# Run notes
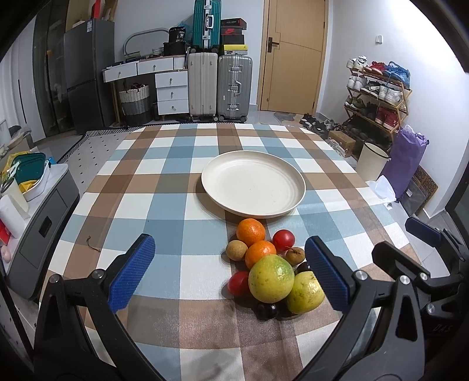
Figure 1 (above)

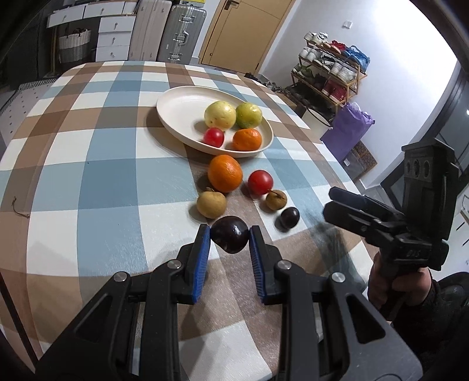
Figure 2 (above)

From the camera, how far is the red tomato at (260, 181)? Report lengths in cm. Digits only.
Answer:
24.1
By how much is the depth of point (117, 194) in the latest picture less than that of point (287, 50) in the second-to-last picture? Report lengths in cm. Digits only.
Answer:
210.2
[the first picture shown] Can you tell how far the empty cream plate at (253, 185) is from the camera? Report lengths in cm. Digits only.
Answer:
40.6
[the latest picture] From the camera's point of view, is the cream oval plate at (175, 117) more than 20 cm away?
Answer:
Yep
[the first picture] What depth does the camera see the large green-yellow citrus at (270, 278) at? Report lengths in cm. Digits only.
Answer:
17.9
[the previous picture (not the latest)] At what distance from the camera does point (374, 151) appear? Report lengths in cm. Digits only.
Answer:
111.1
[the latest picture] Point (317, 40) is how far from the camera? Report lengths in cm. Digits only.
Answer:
133.7
